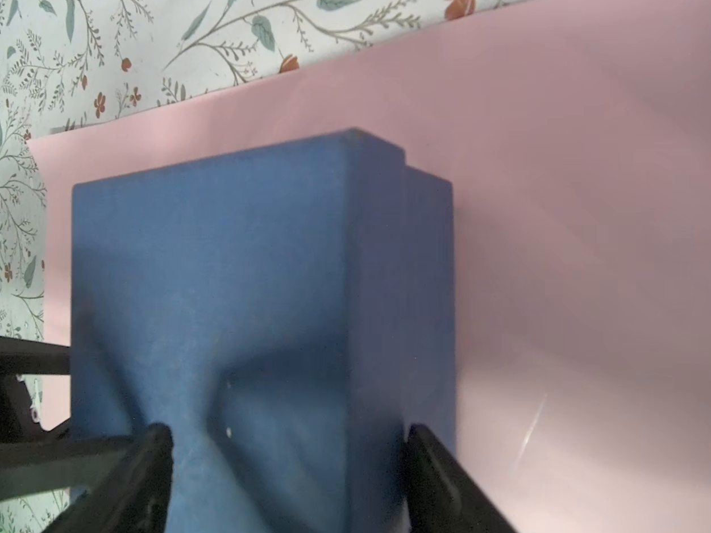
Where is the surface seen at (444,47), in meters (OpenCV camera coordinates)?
(0.033, -0.079, 0.147)

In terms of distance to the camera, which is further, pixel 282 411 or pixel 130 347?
pixel 130 347

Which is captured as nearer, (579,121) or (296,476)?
(296,476)

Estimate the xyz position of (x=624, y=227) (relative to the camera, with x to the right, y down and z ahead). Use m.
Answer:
(0.079, -0.012, 0.130)

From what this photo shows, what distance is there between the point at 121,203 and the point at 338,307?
88 millimetres

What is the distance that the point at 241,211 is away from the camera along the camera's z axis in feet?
0.295

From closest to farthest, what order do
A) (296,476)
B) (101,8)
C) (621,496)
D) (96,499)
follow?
(96,499) < (296,476) < (621,496) < (101,8)

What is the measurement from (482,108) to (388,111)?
0.035m

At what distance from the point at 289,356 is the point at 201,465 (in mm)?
43

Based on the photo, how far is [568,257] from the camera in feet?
0.447

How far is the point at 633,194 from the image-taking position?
129 millimetres

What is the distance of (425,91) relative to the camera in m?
0.151

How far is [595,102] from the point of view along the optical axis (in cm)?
13.0

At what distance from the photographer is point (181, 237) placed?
10.1 cm

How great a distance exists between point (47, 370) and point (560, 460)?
19.9 cm

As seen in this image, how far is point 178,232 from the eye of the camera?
0.102 m

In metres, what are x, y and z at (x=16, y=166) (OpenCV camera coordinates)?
(-0.329, -0.090, 0.311)

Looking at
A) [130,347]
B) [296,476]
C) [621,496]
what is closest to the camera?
[296,476]

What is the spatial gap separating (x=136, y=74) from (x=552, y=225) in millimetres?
254

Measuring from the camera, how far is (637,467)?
133 mm

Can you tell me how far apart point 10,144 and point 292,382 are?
42.5 centimetres

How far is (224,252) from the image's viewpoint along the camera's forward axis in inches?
3.66

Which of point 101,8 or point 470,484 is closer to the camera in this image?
point 470,484
